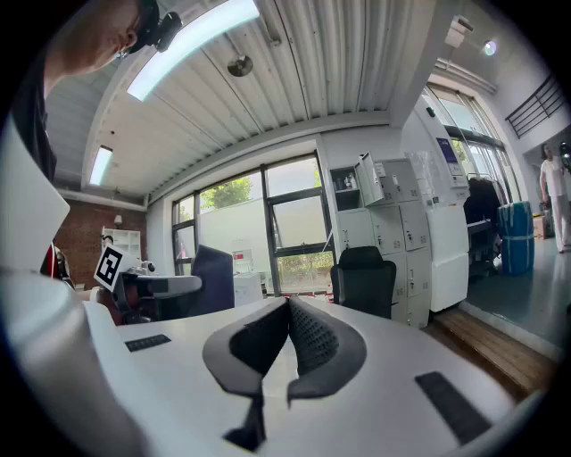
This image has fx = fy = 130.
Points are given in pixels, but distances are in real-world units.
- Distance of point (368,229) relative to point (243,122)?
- 2204 mm
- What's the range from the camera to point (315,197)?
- 2100 mm
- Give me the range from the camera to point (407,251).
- 1026 mm
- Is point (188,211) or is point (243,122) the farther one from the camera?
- Point (188,211)
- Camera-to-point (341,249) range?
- 1192 mm
